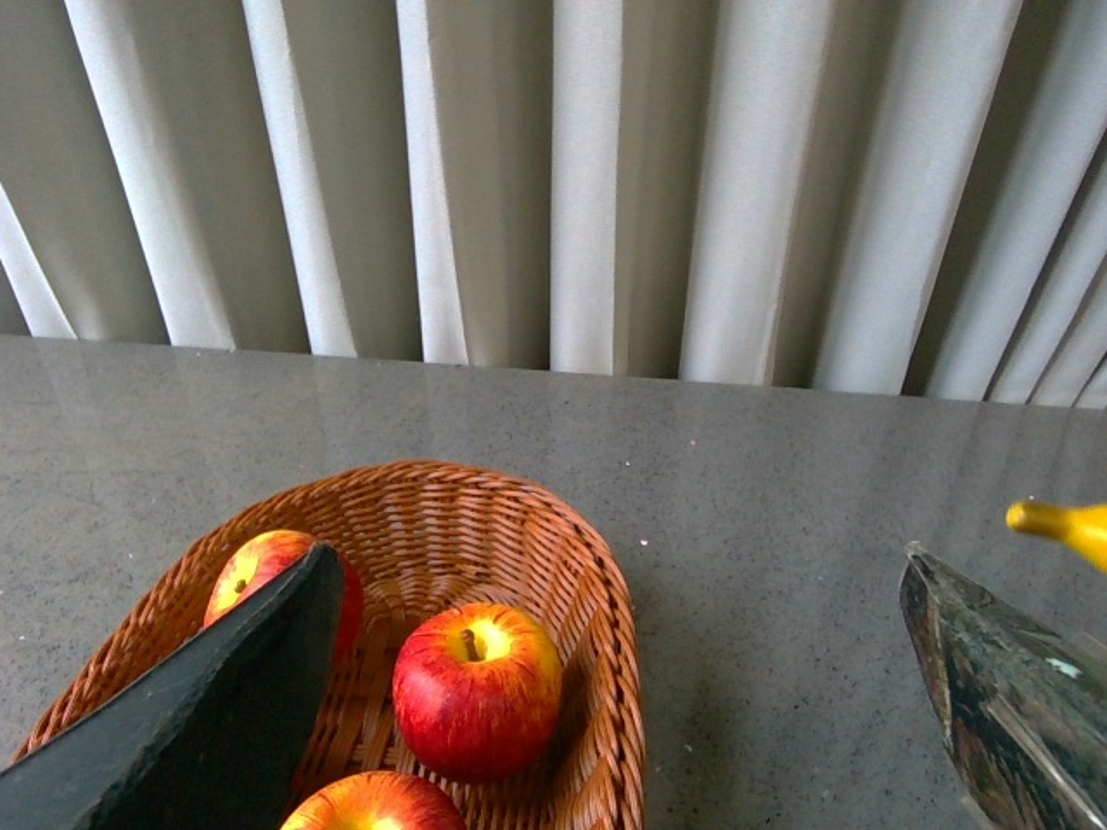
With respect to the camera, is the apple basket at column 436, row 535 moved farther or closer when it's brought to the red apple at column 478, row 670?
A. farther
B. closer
B

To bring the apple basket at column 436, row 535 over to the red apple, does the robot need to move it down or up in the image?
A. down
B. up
A

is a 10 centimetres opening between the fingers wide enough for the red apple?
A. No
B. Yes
B

